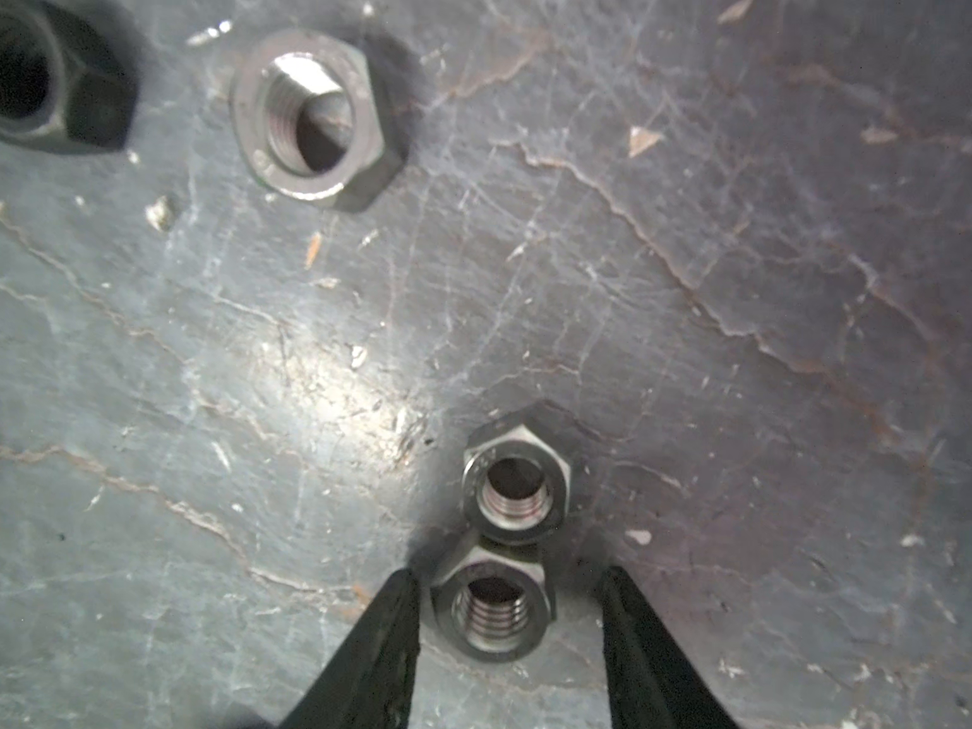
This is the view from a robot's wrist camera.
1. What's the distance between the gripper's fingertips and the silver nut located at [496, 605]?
0.3 cm
